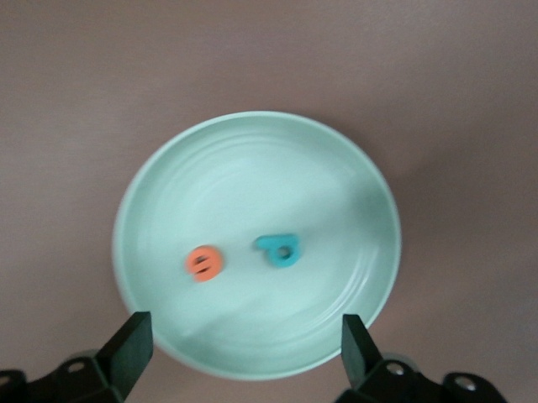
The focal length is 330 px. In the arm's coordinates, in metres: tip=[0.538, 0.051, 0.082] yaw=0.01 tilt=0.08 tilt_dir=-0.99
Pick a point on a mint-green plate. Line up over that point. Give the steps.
Mint-green plate: pixel (244, 176)
Going straight down, the gripper lands at: (250, 259)
Offset right in the image ≈ -0.003 m
Offset up in the image ≈ 0.064 m
Image right, in the arm's axes = (cos(yaw), sin(yaw)) = (cos(0.01), sin(0.01)) = (1.000, 0.010)
Image up, in the arm's axes = (-sin(yaw), cos(yaw)) = (-0.010, 1.000)
Move = offset right × image right + offset up × image up = -0.003 × (1.000, 0.010) + 0.064 × (-0.010, 1.000) = (-0.004, 0.064) m
Goal = tip + move = (0.538, 0.051) + (-0.004, 0.064) = (0.534, 0.115) m
Length of the move = √((-0.004)² + 0.064²) = 0.064 m
Already lined up (within 0.02 m)? 0.064 ≥ 0.02, so no
